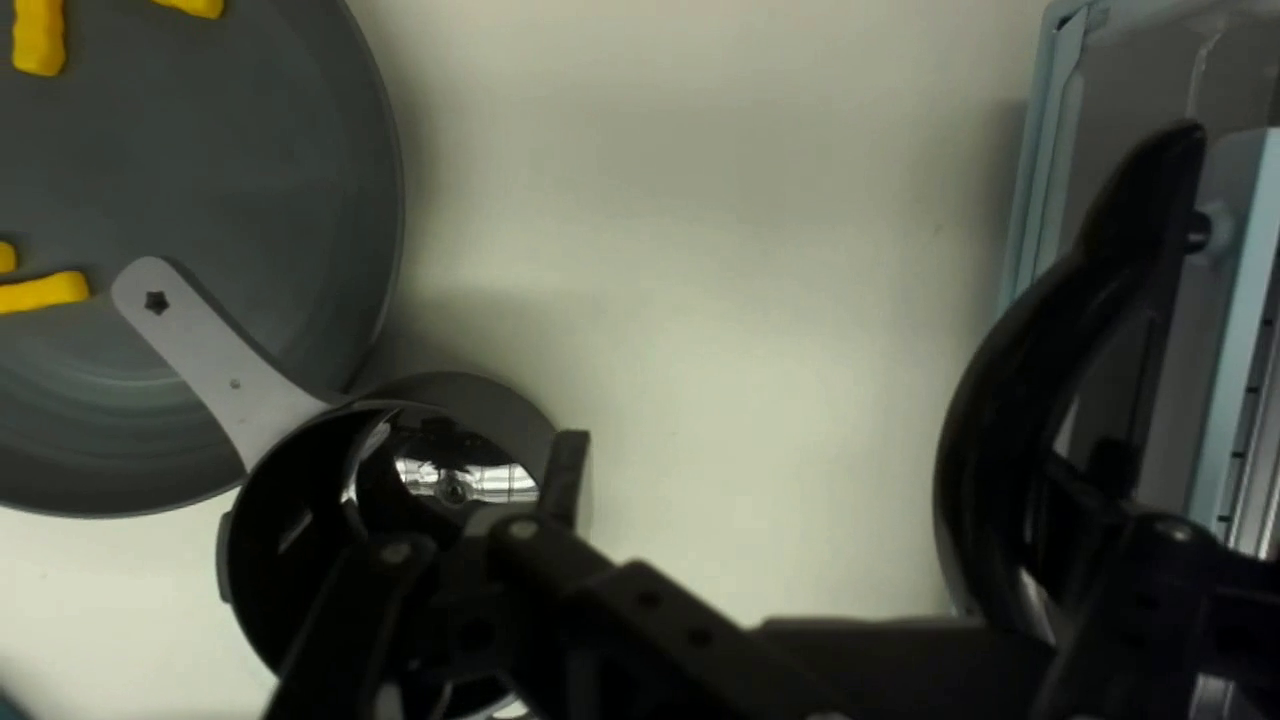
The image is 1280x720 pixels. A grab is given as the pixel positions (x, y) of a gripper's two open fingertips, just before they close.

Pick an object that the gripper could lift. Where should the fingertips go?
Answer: [[229, 474], [336, 628]]

